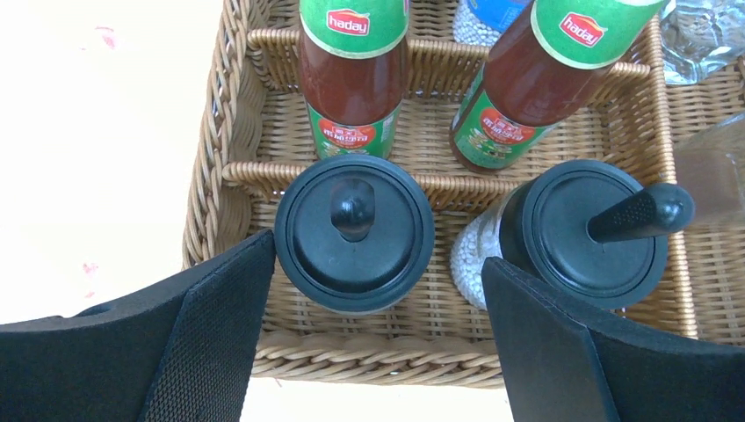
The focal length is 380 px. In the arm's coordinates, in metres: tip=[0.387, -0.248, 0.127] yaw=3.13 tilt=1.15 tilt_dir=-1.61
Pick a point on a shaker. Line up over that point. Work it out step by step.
Shaker: at (355, 219)
Spot straight below the gripper: (377, 261)
Error right in the picture ≈ -0.009 m
Error up in the picture ≈ 0.006 m
Picture right, in the arm's axes = (cos(yaw), sin(yaw)) = (cos(3.13), sin(3.13)) = (-1.000, 0.012)
Picture up, in the arm's axes = (-sin(yaw), cos(yaw)) = (-0.012, -1.000)
Move = error right × picture right + error up × picture up = -0.009 × (-1.000, 0.012) + 0.006 × (-0.012, -1.000) = (0.009, -0.006) m
New position = tip + move = (0.387, -0.248) + (0.009, -0.006) = (0.396, -0.254) m
Length of the move = √(0.009² + (-0.006)²) = 0.011 m
Already lined up (within 0.02 m)? 0.011 < 0.02, so yes
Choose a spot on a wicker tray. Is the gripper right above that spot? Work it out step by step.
Wicker tray: at (436, 349)
Spot straight below the gripper: (377, 261)
Error right in the picture ≈ 0.035 m
Error up in the picture ≈ -0.036 m
Picture right, in the arm's axes = (cos(yaw), sin(yaw)) = (cos(3.13), sin(3.13)) = (-1.000, 0.012)
Picture up, in the arm's axes = (-sin(yaw), cos(yaw)) = (-0.012, -1.000)
Move = error right × picture right + error up × picture up = 0.035 × (-1.000, 0.012) + (-0.036) × (-0.012, -1.000) = (-0.035, 0.036) m
New position = tip + move = (0.387, -0.248) + (-0.035, 0.036) = (0.352, -0.212) m
Length of the move = √((-0.035)² + 0.036²) = 0.050 m
Lined up (within 0.02 m)? 0.050 ≥ 0.02, so no
